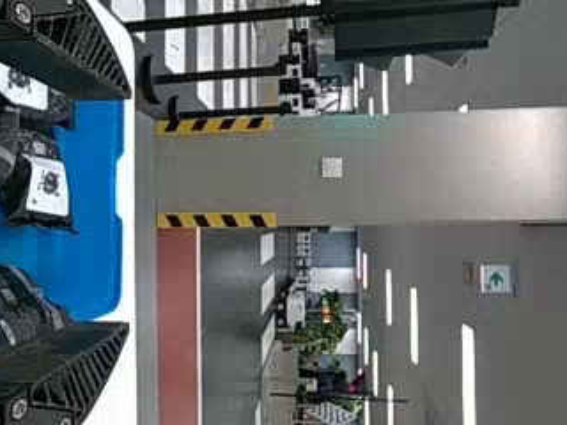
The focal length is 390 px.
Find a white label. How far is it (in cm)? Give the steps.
Location: (45, 200)
Opposite edges: (46, 159), (48, 212)
Size in pixels = sqrt((48 - 46)^2 + (212 - 159)^2) = 53 px
True size ≈ 5.9 cm
Depth = focal length * true size / size in pixels = 390 * 5.9 / 53 = 43.4 cm
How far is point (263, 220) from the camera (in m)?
2.405
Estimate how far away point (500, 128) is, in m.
2.264
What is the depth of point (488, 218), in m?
2.235
